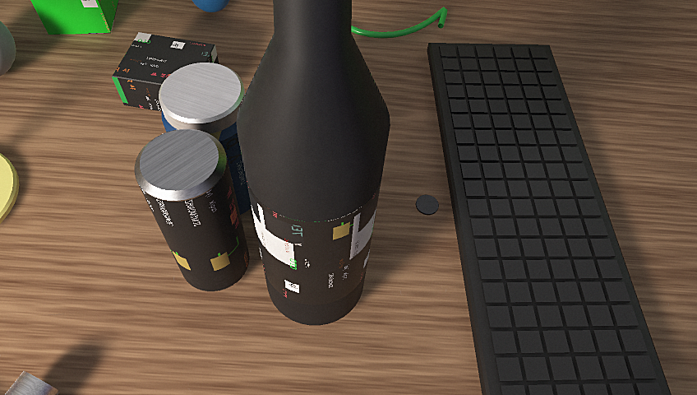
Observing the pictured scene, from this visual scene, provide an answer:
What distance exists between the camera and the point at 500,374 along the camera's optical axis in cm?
36.8

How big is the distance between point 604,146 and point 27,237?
51.4 cm

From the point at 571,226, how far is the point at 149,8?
0.489 meters

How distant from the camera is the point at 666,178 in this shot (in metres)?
0.491

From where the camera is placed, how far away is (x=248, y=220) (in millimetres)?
446

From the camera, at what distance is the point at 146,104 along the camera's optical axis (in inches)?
19.74

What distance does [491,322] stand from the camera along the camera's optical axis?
1.275 ft

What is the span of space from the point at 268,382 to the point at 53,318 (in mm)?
167

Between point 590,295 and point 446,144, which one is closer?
point 590,295

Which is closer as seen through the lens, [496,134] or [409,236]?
[409,236]

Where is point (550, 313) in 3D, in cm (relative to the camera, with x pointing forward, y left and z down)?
(39.5, -14.9, 8.5)

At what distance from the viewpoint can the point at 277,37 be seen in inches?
8.41

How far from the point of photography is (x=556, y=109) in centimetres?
51.0

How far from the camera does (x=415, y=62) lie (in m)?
0.562

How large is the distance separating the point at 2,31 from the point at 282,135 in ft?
1.343

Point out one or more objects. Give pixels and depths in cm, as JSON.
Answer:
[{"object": "can", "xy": [195, 206], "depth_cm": 31.0}, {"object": "keyboard", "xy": [535, 231], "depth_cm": 43.3}, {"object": "coin", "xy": [426, 205], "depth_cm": 46.0}]

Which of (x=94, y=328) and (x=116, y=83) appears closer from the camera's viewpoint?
(x=94, y=328)

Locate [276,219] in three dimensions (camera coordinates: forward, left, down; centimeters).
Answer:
(28.1, 3.8, 1.1)
